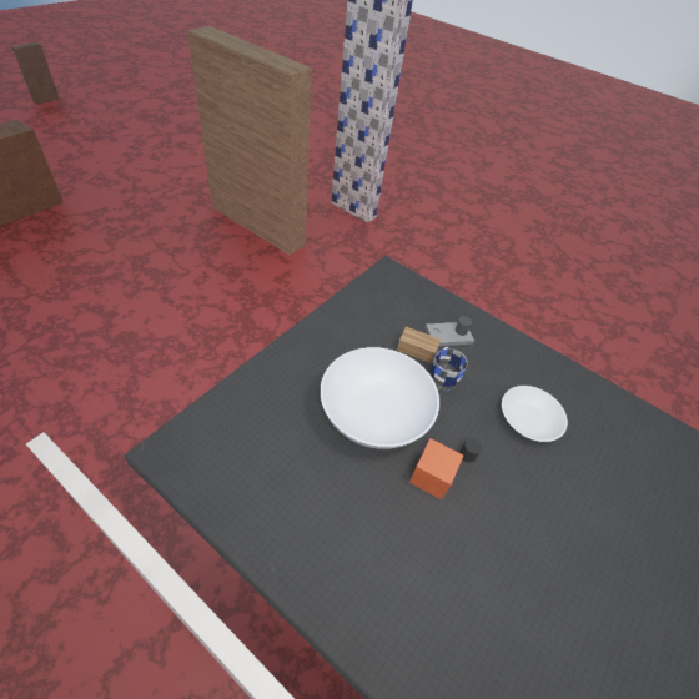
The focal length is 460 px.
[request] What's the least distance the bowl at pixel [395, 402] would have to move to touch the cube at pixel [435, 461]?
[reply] about 0.4 inches
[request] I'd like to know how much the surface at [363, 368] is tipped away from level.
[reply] about 49°
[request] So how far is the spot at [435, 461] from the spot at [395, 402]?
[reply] about 5.4 inches
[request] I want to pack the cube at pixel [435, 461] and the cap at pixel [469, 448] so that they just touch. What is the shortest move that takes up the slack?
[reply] about 1.0 inches
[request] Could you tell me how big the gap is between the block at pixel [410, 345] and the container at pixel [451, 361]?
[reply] about 0.4 inches
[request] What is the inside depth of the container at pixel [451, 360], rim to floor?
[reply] about 1.9 inches
